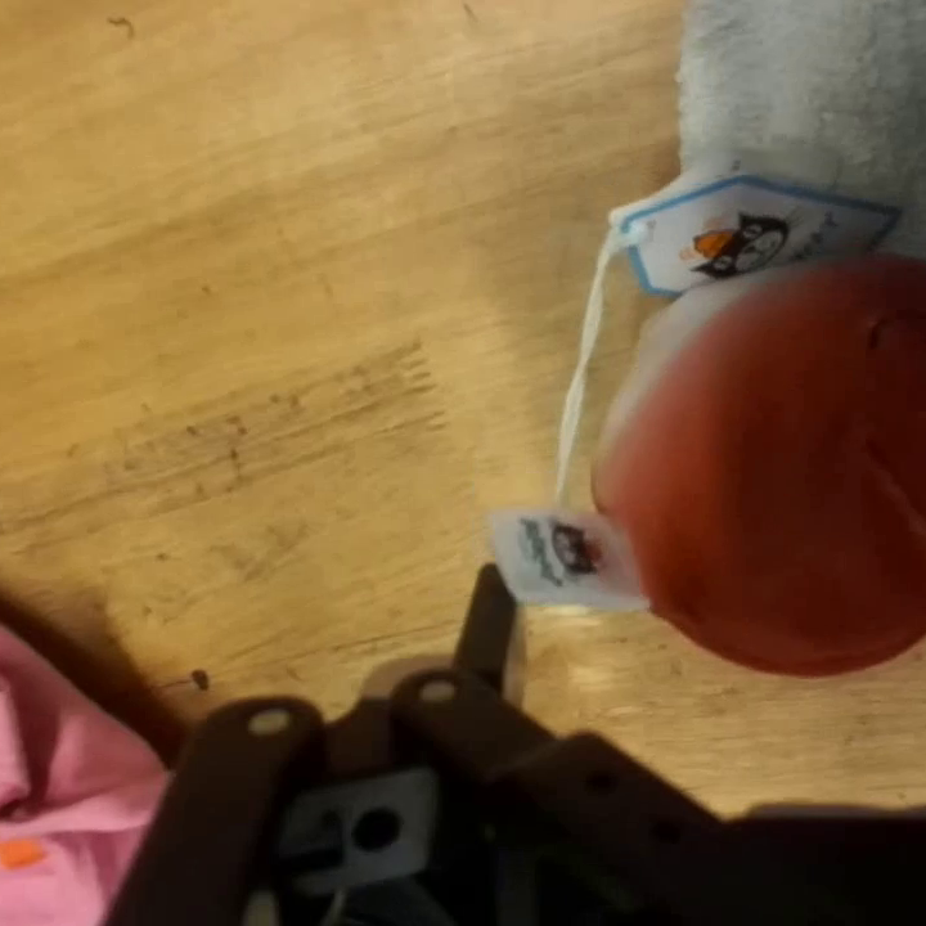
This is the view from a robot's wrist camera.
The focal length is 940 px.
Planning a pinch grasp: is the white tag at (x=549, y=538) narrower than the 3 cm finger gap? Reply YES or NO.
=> YES
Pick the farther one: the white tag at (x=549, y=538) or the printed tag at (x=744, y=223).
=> the printed tag
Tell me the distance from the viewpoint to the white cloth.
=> 16.3 cm
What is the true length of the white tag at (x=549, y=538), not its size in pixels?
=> 2.2 cm
